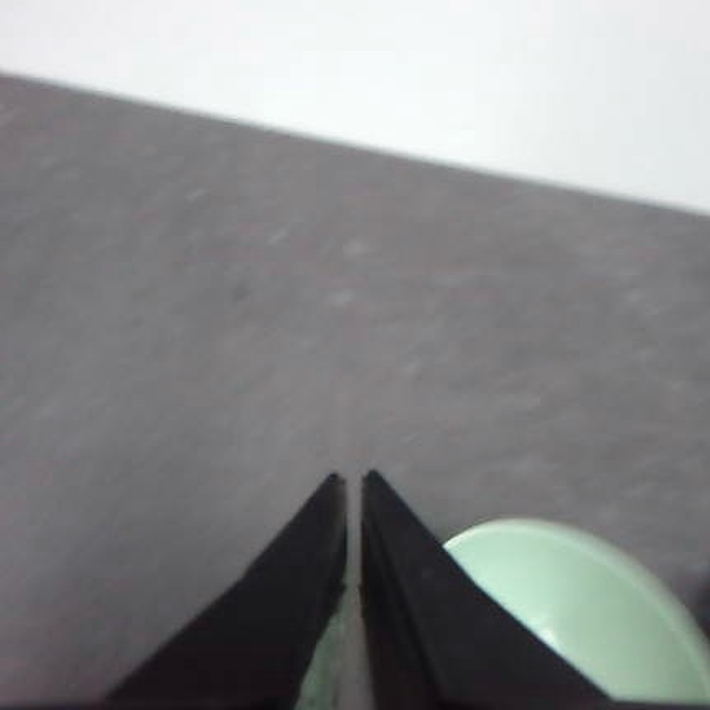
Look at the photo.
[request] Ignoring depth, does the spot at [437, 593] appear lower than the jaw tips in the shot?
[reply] yes
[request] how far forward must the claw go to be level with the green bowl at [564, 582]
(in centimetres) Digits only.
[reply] 18.0
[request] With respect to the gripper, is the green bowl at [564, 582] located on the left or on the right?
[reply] right
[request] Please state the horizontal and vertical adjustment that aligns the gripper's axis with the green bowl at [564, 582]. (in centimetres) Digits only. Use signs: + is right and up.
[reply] [9.7, -16.9]
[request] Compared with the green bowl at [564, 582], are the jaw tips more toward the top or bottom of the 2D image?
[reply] top
